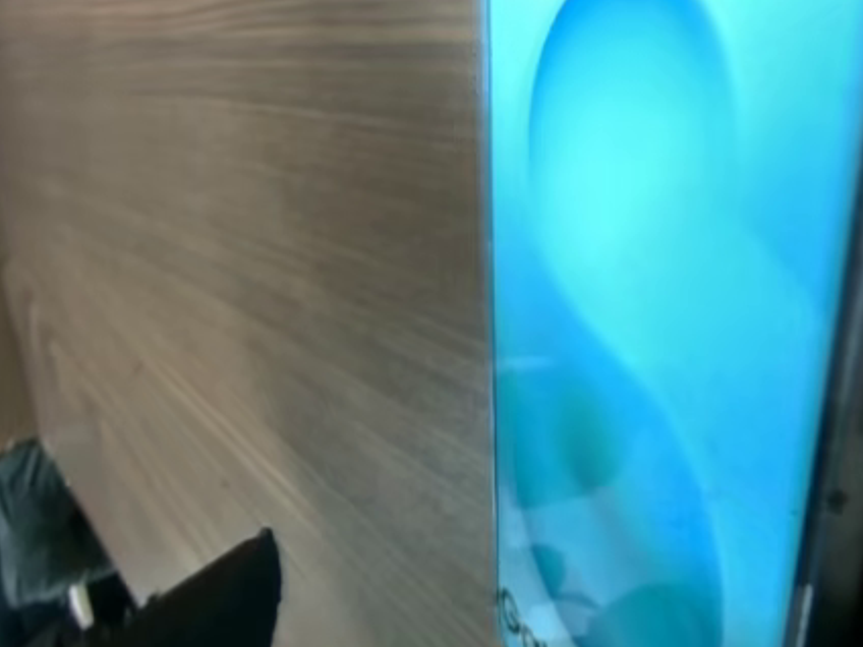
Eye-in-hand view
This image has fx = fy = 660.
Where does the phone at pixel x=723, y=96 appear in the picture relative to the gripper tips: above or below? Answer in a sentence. The phone at pixel x=723, y=96 appears above the gripper tips in the picture.
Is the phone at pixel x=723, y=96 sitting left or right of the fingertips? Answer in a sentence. With respect to the fingers, the phone at pixel x=723, y=96 is located on the right.
